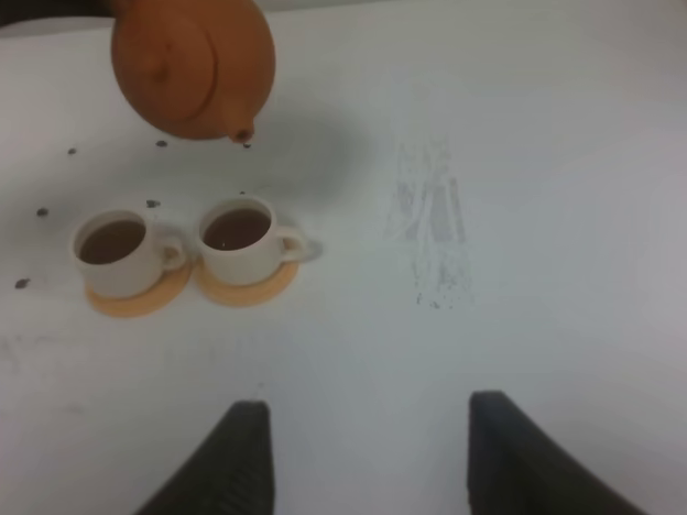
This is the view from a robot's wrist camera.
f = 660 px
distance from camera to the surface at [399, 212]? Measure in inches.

13.7in

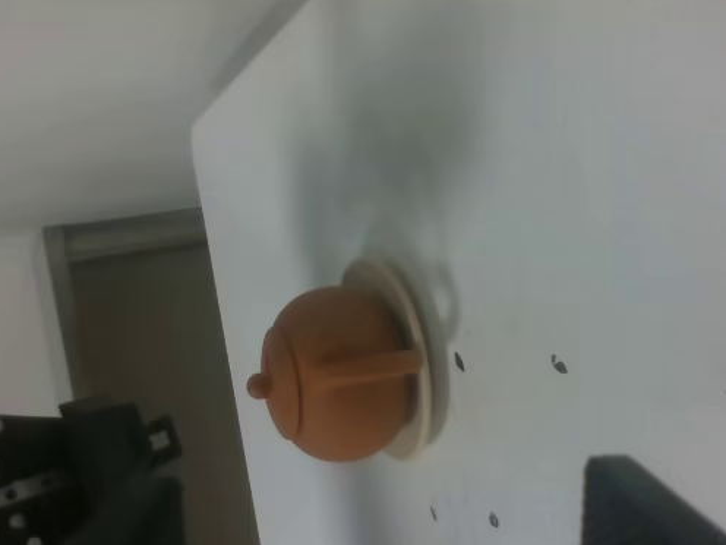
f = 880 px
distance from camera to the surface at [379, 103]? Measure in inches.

15.0in

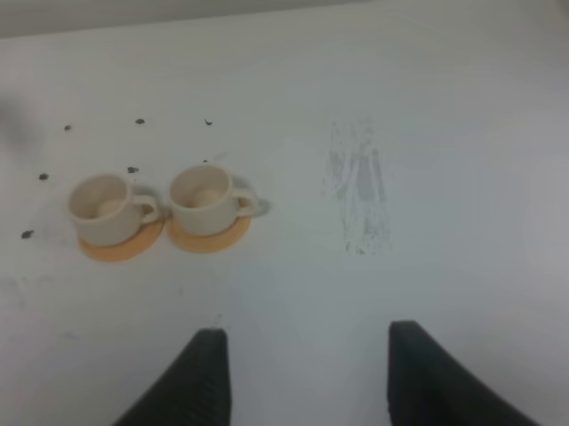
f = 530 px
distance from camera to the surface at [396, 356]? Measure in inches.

4.3in

